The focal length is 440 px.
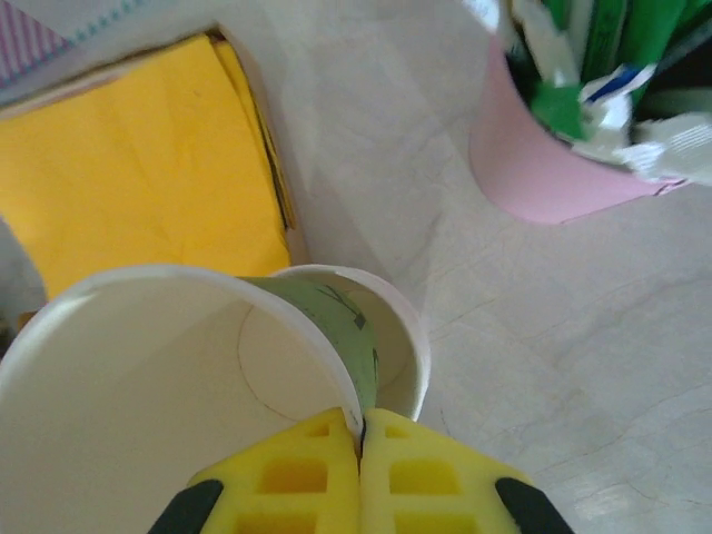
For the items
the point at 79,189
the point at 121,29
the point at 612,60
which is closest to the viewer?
the point at 612,60

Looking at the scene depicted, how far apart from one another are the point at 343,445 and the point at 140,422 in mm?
78

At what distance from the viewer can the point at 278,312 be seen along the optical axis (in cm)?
8.1

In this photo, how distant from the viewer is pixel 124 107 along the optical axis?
29.8 centimetres

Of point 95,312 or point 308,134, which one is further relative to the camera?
point 308,134

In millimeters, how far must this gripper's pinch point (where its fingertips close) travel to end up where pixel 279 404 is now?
78

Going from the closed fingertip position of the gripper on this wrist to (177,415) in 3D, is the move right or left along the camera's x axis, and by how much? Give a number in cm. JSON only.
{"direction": "left", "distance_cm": 5.5}

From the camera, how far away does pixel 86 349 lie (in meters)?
0.104

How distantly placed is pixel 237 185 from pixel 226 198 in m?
0.012

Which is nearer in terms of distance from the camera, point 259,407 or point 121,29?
point 259,407

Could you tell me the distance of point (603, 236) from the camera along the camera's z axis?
0.287 meters

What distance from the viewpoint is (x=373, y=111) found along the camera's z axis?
1.042 feet

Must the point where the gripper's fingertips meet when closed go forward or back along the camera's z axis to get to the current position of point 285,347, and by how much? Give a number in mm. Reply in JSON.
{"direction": "forward", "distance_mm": 67}

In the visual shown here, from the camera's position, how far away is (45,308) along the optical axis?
90mm

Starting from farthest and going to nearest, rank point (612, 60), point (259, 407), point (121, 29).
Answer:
point (121, 29)
point (259, 407)
point (612, 60)

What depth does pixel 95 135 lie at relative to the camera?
304 millimetres

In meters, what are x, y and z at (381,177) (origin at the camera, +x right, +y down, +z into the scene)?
(0.022, -0.066, 0.317)

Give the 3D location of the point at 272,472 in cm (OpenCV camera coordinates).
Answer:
(-1.3, 3.3, 7.0)

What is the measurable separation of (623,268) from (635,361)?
0.200ft

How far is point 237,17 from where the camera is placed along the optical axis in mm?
340

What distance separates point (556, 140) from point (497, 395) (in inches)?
8.07

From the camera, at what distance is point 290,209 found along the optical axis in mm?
308

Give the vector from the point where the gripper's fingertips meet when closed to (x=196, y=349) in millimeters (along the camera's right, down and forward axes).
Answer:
(-52, -9, 49)

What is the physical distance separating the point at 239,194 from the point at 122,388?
0.197 metres

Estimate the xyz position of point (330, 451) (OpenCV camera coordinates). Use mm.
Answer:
(-3, 30, 72)

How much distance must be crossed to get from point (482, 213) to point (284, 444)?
0.851ft

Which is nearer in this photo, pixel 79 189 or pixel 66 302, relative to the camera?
pixel 66 302
